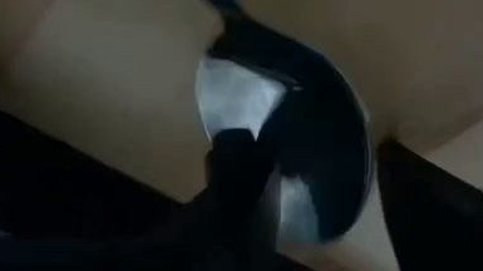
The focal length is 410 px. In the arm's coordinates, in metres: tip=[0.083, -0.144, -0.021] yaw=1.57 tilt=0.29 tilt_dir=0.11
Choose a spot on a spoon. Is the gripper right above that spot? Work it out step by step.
Spoon: at (282, 143)
Where the gripper would land: (333, 159)
Error right in the picture ≈ -0.014 m
Error up in the picture ≈ 0.006 m
Picture right, in the arm's axes = (cos(yaw), sin(yaw)) = (cos(1.57), sin(1.57)) = (0.001, 1.000)
Picture up, in the arm's axes = (-sin(yaw), cos(yaw)) = (-1.000, 0.001)
Move = error right × picture right + error up × picture up = -0.014 × (0.001, 1.000) + 0.006 × (-1.000, 0.001) = (-0.006, -0.014) m
Goal = tip + move = (0.083, -0.144) + (-0.006, -0.014) = (0.077, -0.158) m
Distance to move = √((-0.006)² + (-0.014)²) = 0.015 m
Lined up (within 0.02 m)? 0.015 < 0.02, so yes
